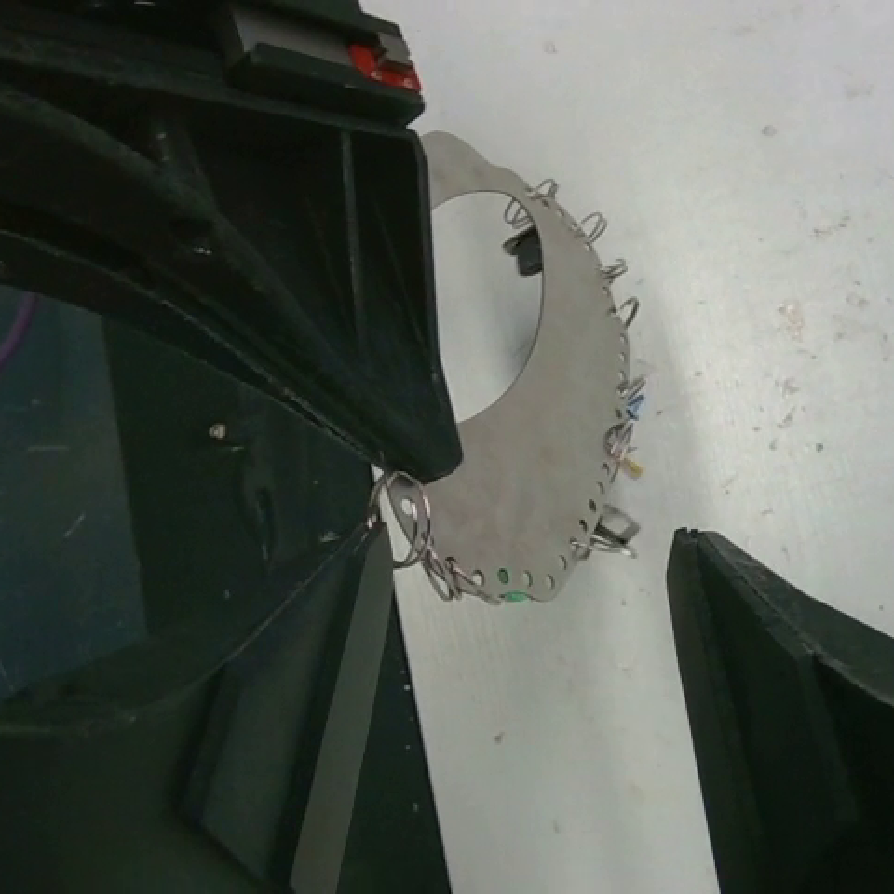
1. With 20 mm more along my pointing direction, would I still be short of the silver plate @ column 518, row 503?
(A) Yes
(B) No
(A) Yes
